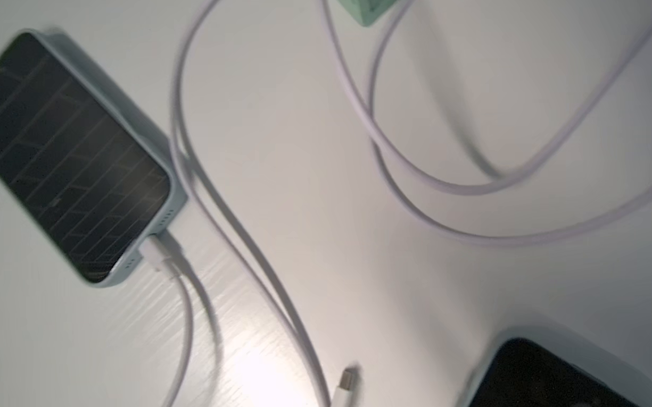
How far is the spot at 327,68 from me, looking through this camera? Round it. ~20 cm.
Depth reading at the spot at 542,188? Round it. ~16 cm.
How far does the camera sit from the spot at 546,330? Round it. ~15 cm.
Depth reading at the spot at 411,250? Round it. ~17 cm.
How far does the spot at 384,257 lie from the point of view of this shot? Round it. ~17 cm.
I'd like the distance from the camera to the spot at 353,314. Round it. ~17 cm.
